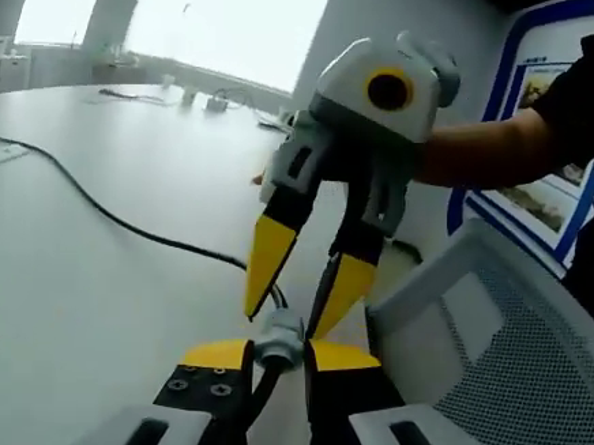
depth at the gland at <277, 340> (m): 0.12
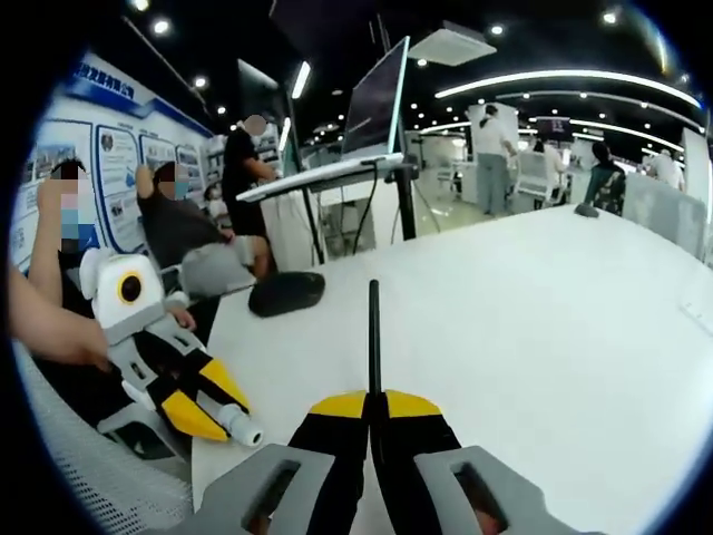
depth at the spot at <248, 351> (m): 0.20
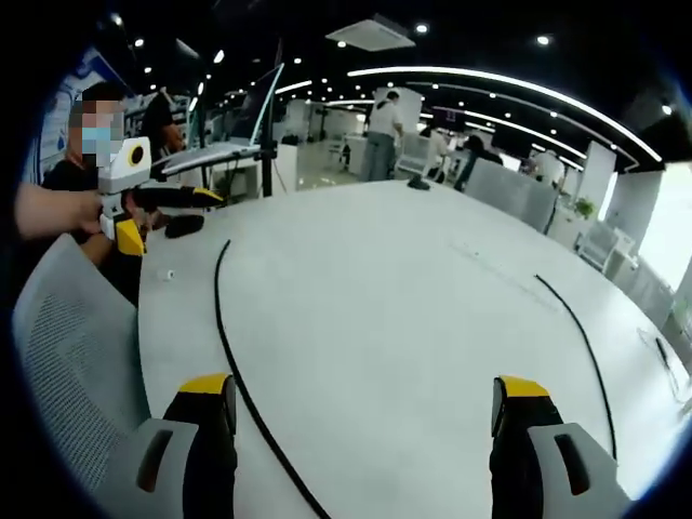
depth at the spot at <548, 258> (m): 0.52
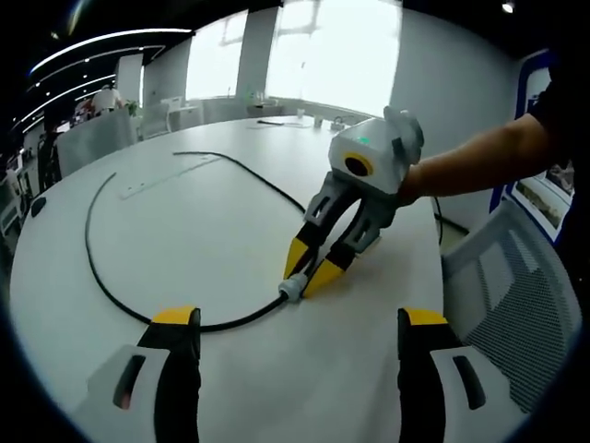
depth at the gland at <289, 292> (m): 0.19
